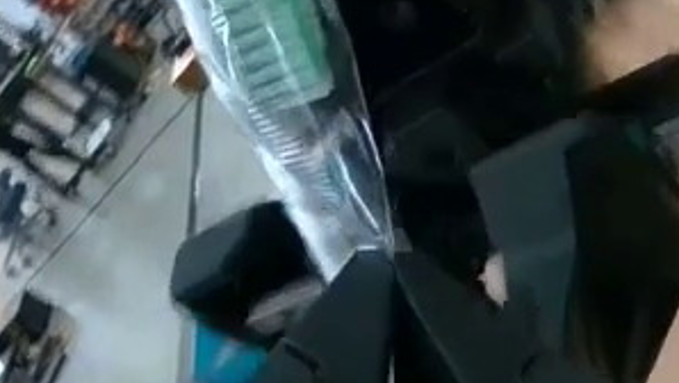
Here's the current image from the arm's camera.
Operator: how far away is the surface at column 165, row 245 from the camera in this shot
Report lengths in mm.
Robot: 3897mm
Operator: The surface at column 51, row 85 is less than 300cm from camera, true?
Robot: no
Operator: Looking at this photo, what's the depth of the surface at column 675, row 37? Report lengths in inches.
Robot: 19.1in
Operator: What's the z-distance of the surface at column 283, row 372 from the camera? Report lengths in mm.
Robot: 70mm
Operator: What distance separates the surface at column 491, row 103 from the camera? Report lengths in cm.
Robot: 18.0cm
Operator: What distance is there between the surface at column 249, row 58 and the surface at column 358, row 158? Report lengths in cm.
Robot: 2.5cm
